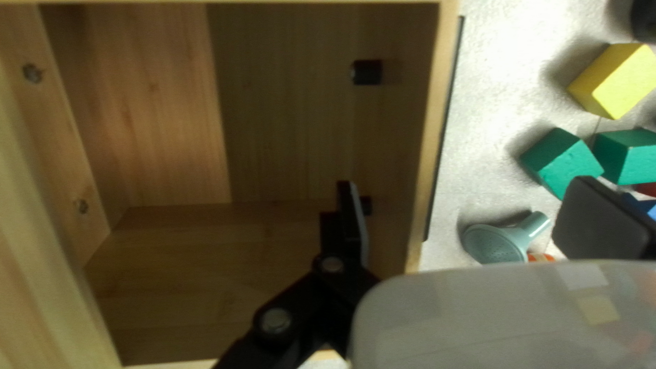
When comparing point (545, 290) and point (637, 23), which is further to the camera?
point (637, 23)

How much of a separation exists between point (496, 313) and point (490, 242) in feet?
0.863

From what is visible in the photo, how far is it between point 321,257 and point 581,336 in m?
0.067

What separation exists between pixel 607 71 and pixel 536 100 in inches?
1.79

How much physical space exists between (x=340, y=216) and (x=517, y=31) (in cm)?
21.4

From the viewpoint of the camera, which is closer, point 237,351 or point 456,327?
point 456,327

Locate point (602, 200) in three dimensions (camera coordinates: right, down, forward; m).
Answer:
(0.095, 0.004, 0.126)

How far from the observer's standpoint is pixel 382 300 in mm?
78

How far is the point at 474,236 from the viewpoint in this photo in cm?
32.1

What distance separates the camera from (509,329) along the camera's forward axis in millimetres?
69

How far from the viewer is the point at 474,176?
30.5cm

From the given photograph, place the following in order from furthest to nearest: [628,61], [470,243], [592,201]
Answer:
[470,243]
[628,61]
[592,201]

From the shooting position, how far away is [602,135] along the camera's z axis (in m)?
0.289

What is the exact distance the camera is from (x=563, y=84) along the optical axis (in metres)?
0.274

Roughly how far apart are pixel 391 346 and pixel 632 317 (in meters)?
0.045

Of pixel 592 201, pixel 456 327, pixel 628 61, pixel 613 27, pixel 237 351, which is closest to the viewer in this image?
pixel 456 327

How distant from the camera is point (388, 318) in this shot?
0.074 meters

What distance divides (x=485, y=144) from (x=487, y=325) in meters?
0.250

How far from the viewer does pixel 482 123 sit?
0.930 ft

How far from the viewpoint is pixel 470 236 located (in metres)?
0.323

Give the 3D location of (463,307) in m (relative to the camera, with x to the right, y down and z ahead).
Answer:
(0.028, 0.024, 0.074)

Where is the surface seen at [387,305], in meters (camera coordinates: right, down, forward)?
(0.013, 0.025, 0.077)
